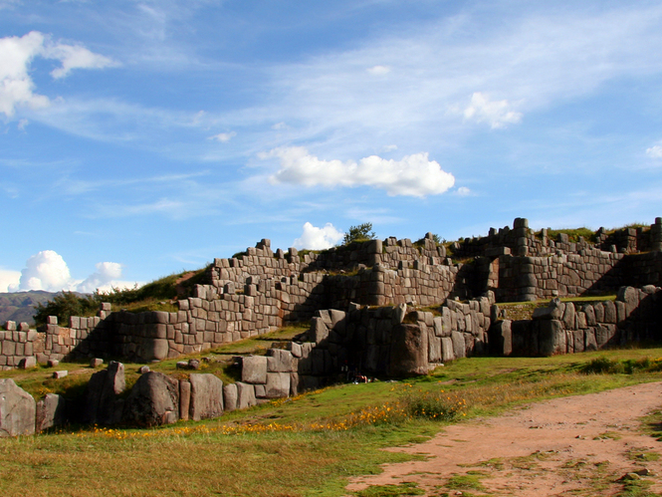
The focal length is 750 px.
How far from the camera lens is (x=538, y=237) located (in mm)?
35267

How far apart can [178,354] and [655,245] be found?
24.1 meters

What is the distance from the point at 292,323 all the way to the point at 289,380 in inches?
333

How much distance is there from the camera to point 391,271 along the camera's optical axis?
96.2 ft

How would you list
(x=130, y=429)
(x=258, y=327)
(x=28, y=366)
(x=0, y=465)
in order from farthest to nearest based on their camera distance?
(x=258, y=327) > (x=28, y=366) > (x=130, y=429) > (x=0, y=465)

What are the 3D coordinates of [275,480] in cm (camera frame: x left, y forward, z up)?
(73, 987, -307)

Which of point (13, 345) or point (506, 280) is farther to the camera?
point (506, 280)

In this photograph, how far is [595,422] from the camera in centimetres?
1386

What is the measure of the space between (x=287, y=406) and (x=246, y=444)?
23.3ft

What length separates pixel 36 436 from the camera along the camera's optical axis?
14.4 meters

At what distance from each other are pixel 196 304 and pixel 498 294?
1298 cm

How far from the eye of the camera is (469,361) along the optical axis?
78.7 feet

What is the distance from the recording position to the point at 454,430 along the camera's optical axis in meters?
13.8

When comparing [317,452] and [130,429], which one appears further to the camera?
[130,429]

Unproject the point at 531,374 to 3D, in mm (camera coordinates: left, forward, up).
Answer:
(-5562, 20459, -3519)

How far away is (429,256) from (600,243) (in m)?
9.25

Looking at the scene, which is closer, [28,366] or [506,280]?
[28,366]

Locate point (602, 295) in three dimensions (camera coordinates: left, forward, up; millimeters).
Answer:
(-12250, 33128, -2120)

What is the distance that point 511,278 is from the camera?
31724 mm

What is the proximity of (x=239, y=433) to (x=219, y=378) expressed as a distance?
20.4 ft

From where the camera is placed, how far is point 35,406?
62.2 feet

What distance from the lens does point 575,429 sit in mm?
13310

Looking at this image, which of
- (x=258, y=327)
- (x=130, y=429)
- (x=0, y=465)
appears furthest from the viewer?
(x=258, y=327)
